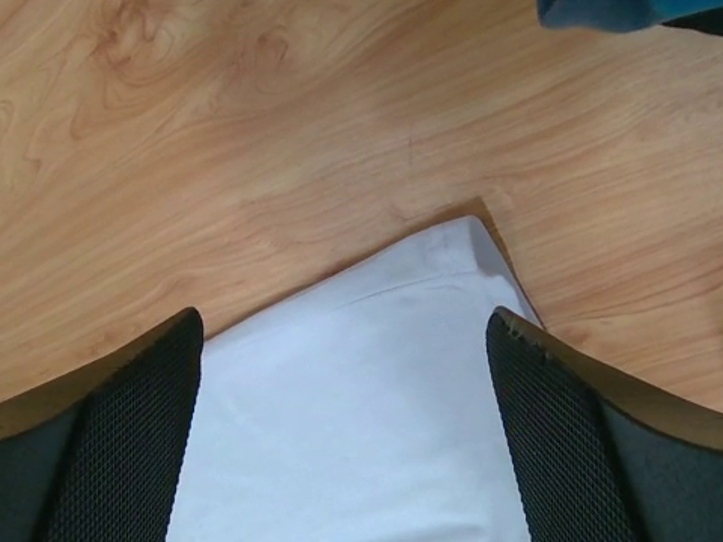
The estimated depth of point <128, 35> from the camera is 22 centimetres.
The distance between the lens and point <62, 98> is 24 centimetres.
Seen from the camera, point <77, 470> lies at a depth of 8 centimetres.
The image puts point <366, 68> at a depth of 20 centimetres.
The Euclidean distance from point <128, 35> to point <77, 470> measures 19 centimetres.
